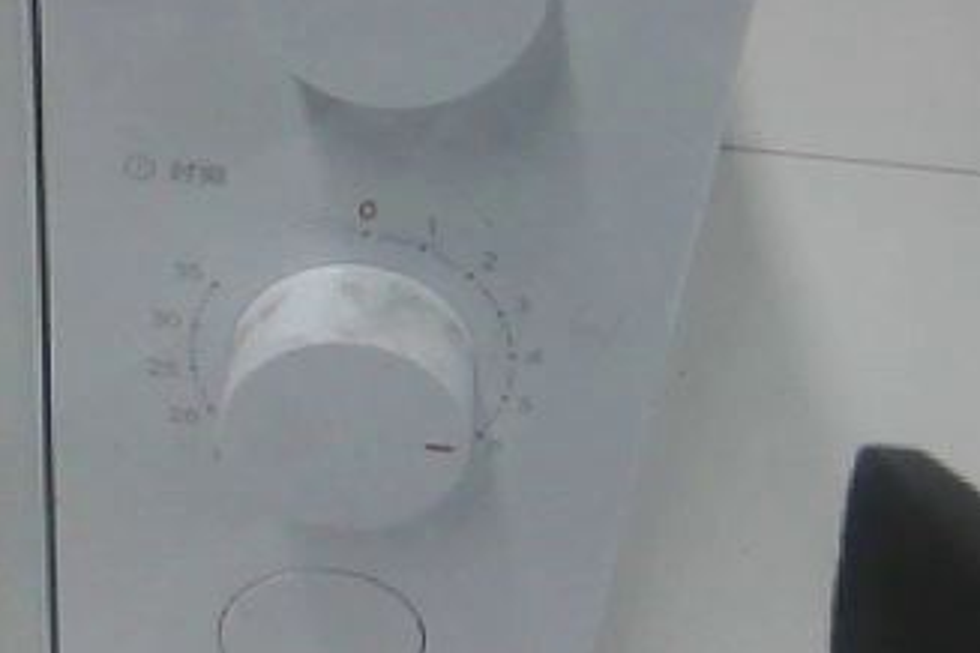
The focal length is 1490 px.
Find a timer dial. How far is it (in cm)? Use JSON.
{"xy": [352, 396], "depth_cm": 20.4}
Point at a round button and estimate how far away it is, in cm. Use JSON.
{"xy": [328, 639], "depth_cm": 25.4}
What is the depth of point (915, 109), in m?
0.520
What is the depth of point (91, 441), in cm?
23.0
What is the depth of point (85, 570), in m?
0.246
